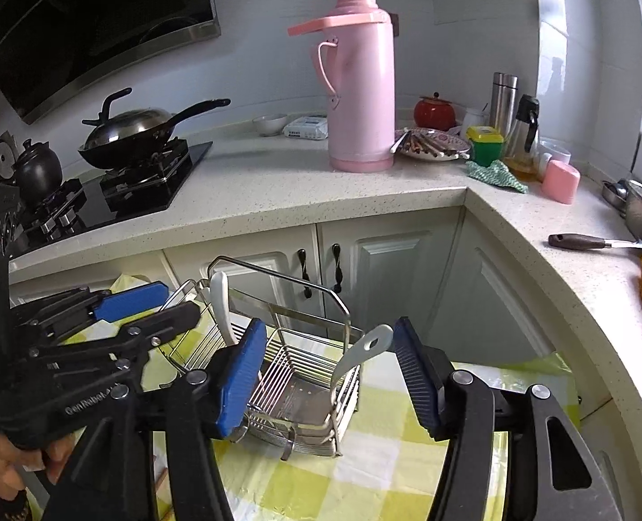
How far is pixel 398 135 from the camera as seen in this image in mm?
570

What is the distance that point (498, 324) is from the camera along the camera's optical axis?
0.43 meters

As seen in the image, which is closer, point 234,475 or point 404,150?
point 234,475

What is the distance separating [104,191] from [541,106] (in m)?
1.11

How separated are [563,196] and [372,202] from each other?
40.7cm

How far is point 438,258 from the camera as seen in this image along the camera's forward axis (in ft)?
1.88

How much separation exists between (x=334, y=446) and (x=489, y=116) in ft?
2.40

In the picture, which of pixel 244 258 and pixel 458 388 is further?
pixel 244 258

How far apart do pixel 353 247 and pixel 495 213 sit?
272mm

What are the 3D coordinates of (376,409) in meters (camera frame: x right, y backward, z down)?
(0.059, -0.266, 0.163)

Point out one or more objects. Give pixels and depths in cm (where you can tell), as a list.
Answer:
- dark-handled utensil (580, 242)
- yellow checked cloth (374, 475): 20.8 cm
- white rice paddle (220, 306): 21.8 cm
- stove (145, 195): 52.5 cm
- steel wire utensil rack (285, 277)

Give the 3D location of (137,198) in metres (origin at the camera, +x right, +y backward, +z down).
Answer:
(-0.425, -0.521, -0.140)

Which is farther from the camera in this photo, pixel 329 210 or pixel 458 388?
pixel 329 210

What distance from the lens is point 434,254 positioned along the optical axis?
22.24 inches

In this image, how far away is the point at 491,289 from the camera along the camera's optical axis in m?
0.45

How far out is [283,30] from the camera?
659 millimetres

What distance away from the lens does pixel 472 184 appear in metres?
0.45

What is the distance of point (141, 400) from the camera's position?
0.07 metres
